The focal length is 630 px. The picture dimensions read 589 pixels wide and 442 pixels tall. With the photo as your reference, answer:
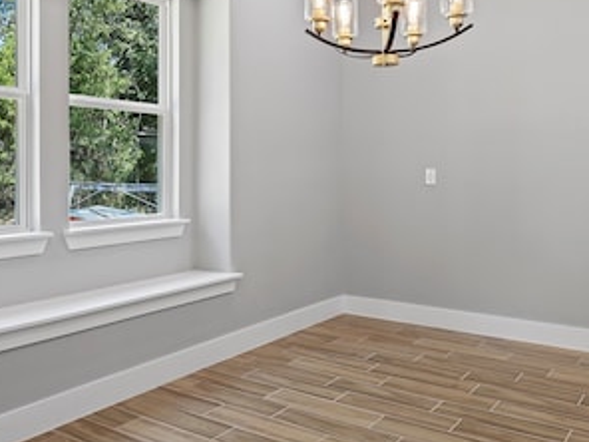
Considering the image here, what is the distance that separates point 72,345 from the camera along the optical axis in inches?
120

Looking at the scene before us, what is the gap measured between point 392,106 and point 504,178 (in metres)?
1.02

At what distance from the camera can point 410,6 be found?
2.66 metres

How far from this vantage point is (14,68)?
10.0 feet

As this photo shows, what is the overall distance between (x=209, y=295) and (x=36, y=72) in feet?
5.51

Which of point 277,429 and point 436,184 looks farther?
point 436,184

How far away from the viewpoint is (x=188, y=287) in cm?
370

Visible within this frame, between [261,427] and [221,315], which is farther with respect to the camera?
[221,315]

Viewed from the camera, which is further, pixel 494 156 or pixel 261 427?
pixel 494 156

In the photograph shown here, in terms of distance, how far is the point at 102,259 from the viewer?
11.6 feet

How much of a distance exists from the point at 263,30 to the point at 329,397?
2432 millimetres

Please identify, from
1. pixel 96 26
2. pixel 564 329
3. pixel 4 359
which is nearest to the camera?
pixel 4 359

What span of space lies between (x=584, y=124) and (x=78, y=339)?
3499 millimetres

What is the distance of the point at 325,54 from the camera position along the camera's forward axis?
5.02m

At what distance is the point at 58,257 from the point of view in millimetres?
3278

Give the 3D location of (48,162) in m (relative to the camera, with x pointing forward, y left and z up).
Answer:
(3.17, 1.28, 0.31)

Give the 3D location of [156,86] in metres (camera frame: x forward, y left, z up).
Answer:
(3.99, 0.90, 0.88)

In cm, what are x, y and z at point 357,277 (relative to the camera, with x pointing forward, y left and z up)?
(537, -50, -46)

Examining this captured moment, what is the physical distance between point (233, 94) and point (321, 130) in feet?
3.75

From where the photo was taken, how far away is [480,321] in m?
4.86

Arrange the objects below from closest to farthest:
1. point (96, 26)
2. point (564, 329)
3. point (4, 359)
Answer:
point (4, 359)
point (96, 26)
point (564, 329)

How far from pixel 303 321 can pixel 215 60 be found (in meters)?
2.08

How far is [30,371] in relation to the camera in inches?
112
